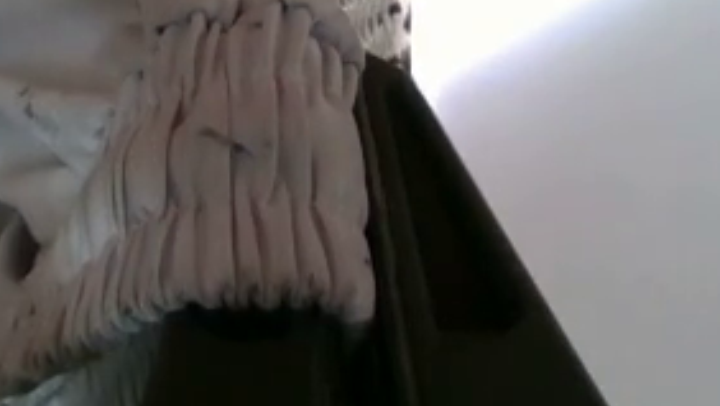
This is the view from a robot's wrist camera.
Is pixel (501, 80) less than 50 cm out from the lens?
No.
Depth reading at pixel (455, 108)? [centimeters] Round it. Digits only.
98
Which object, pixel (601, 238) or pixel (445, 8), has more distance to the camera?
pixel (445, 8)
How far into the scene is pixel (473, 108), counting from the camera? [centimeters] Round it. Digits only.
96
